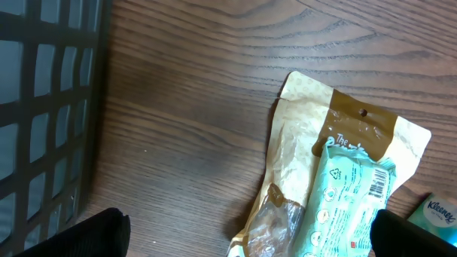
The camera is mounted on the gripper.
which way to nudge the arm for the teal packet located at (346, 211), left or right My answer: right.
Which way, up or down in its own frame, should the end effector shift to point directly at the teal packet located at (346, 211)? Go down.
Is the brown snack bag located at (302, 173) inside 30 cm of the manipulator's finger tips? yes
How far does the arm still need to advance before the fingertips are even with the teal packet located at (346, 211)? Estimated 3.4 in.
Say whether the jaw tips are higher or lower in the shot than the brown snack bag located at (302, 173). The jaw tips are lower in the shot.
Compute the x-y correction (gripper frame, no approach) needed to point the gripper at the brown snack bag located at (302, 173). You'd move 2.1 in right and 2.0 in down.
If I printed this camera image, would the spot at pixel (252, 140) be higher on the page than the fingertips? Yes.
